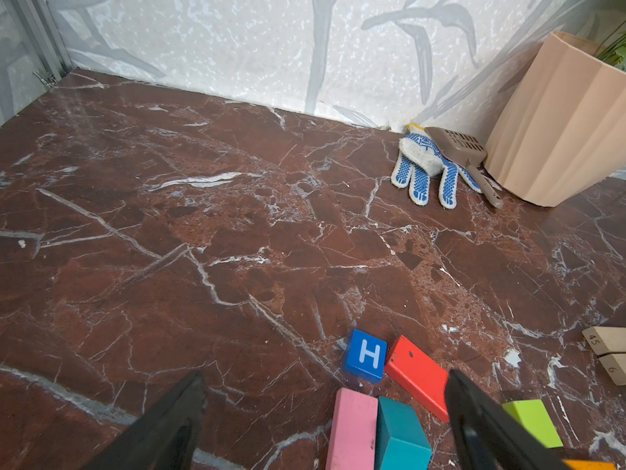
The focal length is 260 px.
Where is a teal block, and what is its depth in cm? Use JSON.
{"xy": [402, 446], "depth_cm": 17.2}
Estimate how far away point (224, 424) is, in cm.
18.0
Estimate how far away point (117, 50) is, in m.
0.41
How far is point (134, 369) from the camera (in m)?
0.19
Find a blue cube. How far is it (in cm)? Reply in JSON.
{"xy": [366, 348], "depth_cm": 21.8}
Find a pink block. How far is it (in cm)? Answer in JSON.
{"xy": [355, 410], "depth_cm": 18.9}
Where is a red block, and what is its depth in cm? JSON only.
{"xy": [413, 369], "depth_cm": 21.6}
